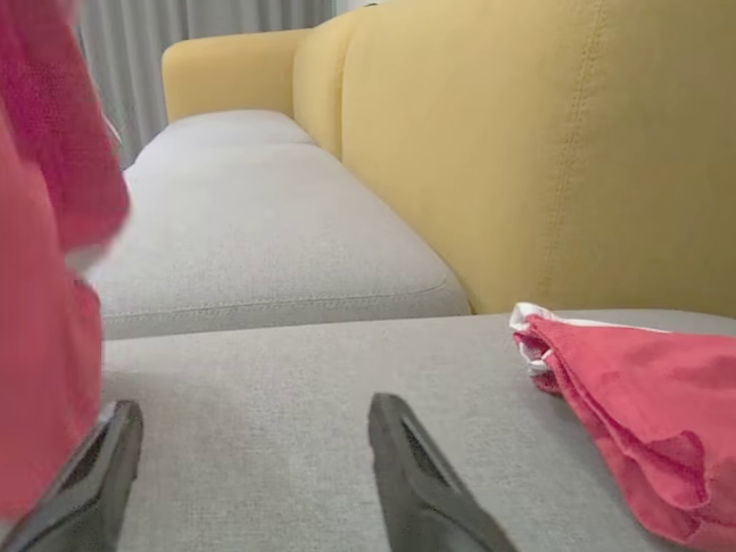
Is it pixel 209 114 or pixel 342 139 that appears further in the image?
pixel 209 114

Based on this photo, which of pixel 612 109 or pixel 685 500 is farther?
pixel 612 109

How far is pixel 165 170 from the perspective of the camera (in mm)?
1185

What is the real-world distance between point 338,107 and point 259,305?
1.170 meters

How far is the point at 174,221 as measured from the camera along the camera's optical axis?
767 millimetres

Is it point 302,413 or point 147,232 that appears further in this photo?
point 147,232

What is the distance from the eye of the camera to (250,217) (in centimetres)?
78.9

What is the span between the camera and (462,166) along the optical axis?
0.745m

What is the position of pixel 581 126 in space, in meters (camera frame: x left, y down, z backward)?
(-0.181, -0.126, -0.566)

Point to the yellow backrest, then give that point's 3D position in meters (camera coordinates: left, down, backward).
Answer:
[600, 109], at (-0.193, -0.138, -0.557)

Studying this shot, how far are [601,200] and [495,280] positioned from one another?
135mm

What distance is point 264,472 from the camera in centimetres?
25.4

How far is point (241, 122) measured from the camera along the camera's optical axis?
83.25 inches

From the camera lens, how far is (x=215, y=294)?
23.49 inches

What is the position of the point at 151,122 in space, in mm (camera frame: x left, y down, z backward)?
(1324, -953, -3456)

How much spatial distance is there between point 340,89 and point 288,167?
0.538 meters

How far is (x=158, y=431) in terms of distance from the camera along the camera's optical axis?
278 mm

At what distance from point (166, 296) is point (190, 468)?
1.206ft
